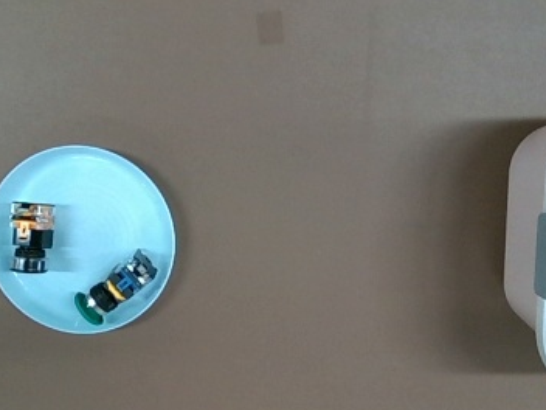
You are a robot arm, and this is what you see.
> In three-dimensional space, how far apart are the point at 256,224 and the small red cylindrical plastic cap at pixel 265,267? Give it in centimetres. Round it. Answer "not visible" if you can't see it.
not visible
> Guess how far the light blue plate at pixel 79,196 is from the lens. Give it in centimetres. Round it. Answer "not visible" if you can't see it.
The depth at the light blue plate at pixel 79,196 is 58 cm.
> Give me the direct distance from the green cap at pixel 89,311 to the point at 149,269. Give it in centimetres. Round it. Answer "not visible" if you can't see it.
In the real scene, the green cap at pixel 89,311 and the point at 149,269 are separated by 7 cm, point to point.
